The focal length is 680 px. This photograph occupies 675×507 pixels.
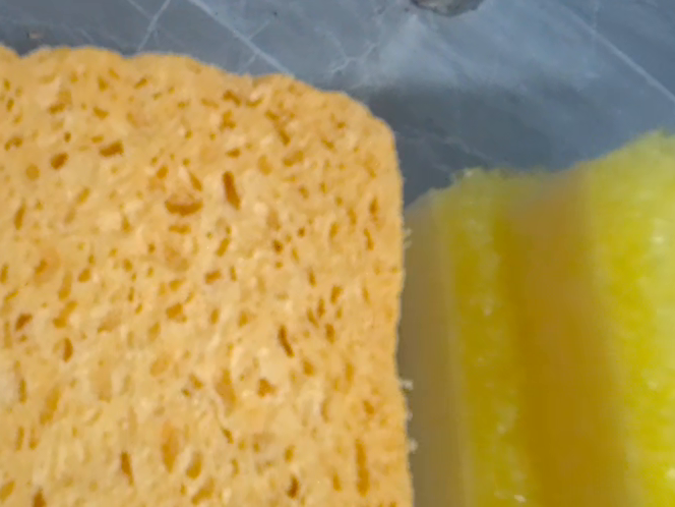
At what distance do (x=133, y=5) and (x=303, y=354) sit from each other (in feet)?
0.35

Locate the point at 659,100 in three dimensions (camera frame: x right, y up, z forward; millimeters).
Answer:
(74, 33, 220)

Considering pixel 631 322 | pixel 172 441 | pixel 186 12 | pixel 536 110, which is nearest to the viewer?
pixel 172 441

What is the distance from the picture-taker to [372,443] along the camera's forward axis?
3.39 inches

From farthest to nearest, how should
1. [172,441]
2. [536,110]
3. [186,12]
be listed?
[536,110] → [186,12] → [172,441]

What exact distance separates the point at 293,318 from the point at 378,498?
2.2 centimetres

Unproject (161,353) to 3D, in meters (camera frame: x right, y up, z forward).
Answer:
(-0.019, -0.010, 0.077)

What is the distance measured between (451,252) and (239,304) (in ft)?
0.17

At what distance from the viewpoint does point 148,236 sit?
8.1 centimetres

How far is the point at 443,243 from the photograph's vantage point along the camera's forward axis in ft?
0.41

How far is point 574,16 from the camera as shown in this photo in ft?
0.71

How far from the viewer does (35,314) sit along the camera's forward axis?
7.3 cm

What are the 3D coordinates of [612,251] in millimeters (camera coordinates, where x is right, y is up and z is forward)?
(32, -1, 107)

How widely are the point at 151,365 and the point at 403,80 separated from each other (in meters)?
0.13

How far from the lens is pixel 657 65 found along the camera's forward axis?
224 millimetres

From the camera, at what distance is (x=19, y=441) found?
6.7 cm

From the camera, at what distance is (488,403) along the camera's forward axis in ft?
0.38

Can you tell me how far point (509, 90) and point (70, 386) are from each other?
15.3 cm

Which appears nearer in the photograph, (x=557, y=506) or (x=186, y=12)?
(x=557, y=506)

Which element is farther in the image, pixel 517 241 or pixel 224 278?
pixel 517 241

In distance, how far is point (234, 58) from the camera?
168 mm

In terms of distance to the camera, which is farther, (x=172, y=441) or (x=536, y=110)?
(x=536, y=110)
